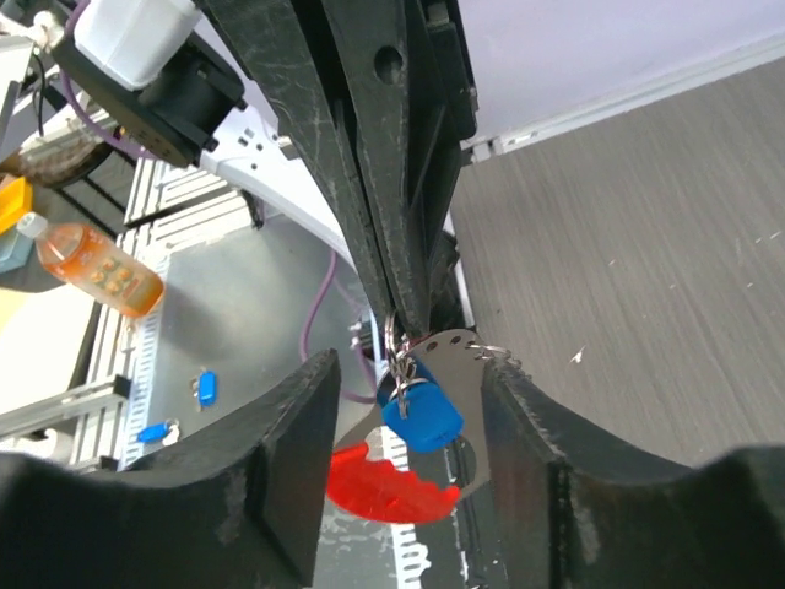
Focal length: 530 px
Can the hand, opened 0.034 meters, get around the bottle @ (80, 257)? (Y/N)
N.
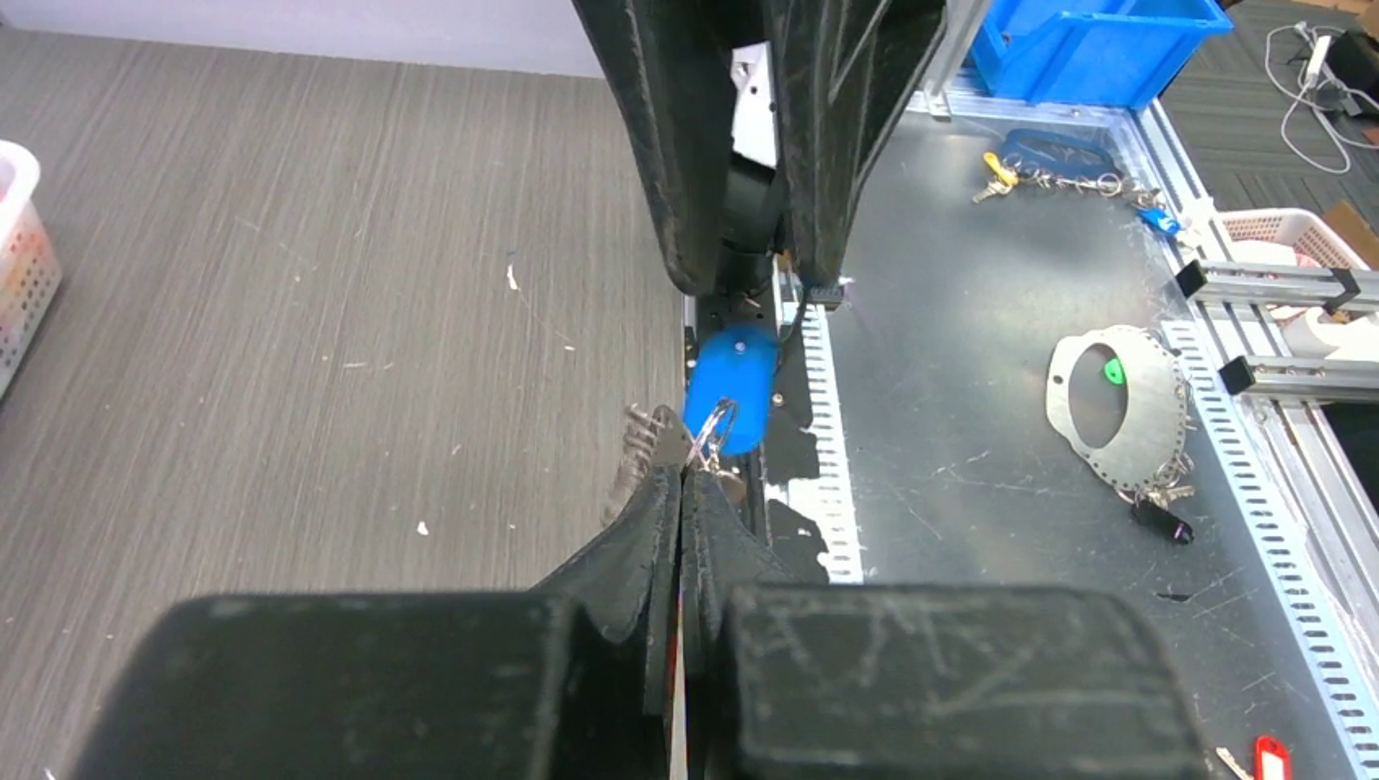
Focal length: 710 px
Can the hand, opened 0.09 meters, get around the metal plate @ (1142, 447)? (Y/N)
N.
